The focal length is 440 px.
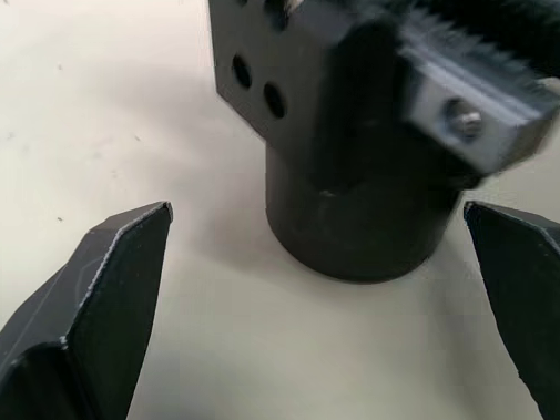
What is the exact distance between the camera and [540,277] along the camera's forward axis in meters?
0.073

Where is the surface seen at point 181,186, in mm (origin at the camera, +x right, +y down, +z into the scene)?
(-27, -7, 120)

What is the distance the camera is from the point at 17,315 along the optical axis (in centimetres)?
6.2

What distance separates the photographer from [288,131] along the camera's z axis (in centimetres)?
7.1

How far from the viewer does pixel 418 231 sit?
0.314 ft

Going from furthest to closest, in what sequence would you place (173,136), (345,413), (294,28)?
(173,136)
(345,413)
(294,28)

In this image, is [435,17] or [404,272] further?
[404,272]

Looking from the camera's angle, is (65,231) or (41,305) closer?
(41,305)

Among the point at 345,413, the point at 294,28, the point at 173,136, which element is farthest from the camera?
the point at 173,136

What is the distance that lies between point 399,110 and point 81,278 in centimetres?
5.3

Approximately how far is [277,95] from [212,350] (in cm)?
5.4

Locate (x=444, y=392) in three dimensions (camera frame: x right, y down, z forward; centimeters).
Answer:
(3.2, 3.6, 8.7)

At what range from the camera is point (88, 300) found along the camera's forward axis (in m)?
0.063

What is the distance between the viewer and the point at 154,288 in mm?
90

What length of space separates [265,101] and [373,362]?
58 millimetres

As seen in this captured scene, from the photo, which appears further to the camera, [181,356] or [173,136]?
[173,136]

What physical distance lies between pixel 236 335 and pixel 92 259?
3.8 centimetres

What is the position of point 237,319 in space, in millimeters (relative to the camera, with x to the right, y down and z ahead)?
(-9, 24, 97)

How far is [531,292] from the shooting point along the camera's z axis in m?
0.075

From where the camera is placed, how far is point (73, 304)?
0.203 feet

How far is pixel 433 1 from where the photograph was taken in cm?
6.5

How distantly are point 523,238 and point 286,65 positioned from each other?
0.052 meters
